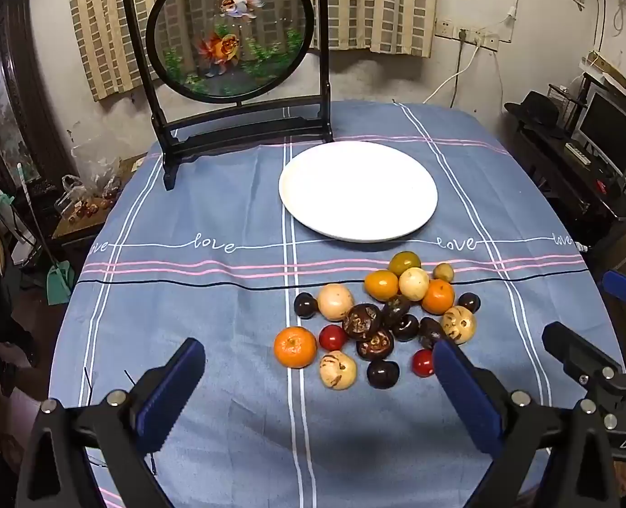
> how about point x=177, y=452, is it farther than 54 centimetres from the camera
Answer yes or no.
no
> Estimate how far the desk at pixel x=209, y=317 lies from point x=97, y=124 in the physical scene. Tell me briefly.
About 139.3 centimetres.
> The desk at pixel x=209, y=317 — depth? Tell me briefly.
Around 33.1 centimetres.
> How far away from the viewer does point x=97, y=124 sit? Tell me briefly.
99.4 centimetres from the camera.
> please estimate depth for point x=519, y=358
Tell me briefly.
It's about 26.6 centimetres away.
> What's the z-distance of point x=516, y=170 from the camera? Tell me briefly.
Roughly 49.7 centimetres.
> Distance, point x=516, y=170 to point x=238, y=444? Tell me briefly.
Around 72.4 centimetres.
